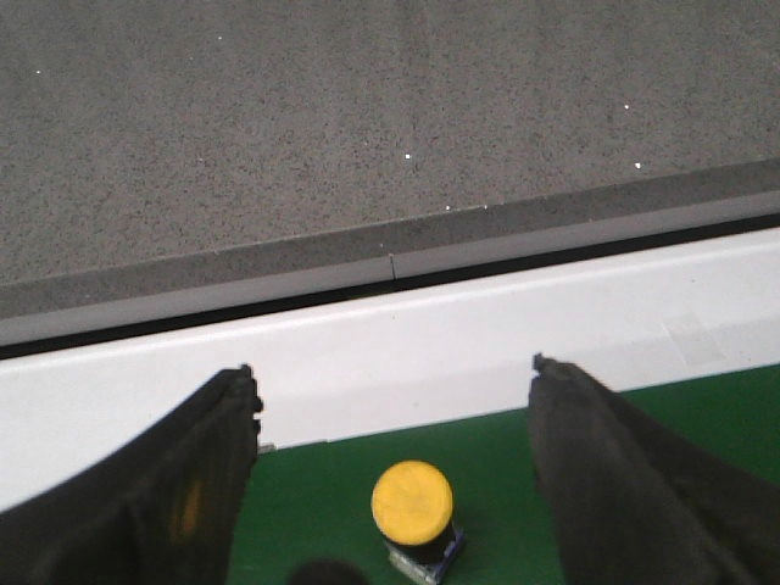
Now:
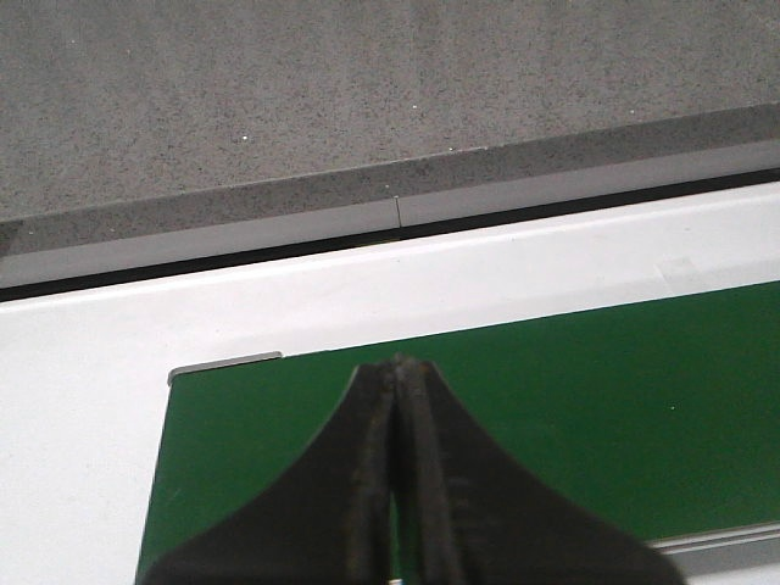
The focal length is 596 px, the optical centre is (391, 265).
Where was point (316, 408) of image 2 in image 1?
[314, 516]
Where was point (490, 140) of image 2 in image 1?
[489, 198]
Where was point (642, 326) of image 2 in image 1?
[659, 415]
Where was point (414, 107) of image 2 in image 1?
[408, 157]
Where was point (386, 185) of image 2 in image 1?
[381, 244]
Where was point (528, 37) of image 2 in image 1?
[524, 73]
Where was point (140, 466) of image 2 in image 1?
hidden
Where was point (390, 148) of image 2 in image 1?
[384, 205]
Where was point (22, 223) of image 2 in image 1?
out of view
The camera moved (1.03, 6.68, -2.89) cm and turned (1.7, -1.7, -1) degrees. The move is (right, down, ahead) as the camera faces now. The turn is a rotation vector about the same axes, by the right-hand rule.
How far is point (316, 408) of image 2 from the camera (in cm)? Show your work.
Match in image 1: (314, 516)
Lens distortion: small
With the camera's turn undone = (314, 516) rotated by (-1.7, 1.7, 1) degrees = (326, 535)
Disparity in y = 535 - 408 = 127 px
Pixels from centre = 535 - 265 = 270 px
Depth = (focal length · move down - pixels from centre · move ahead) / disparity = (596 · 6.68 - 270 · (-2.89)) / 127 = (3981.28 - (-780.3)) / 127 = 4761.58 / 127 = 37.5 cm
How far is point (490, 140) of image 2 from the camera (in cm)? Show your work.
Match in image 1: (489, 198)
Lens distortion: small
With the camera's turn undone = (489, 198) rotated by (-1.7, 1.7, 1) degrees = (508, 217)
Disparity in y = 217 - 140 = 77 px
Pixels from centre = 217 - 265 = -48 px
Depth = (focal length · move down - pixels from centre · move ahead) / disparity = (596 · 6.68 - (-48) · (-2.89)) / 77 = (3981.28 - 138.72) / 77 = 3842.56 / 77 = 49.9 cm
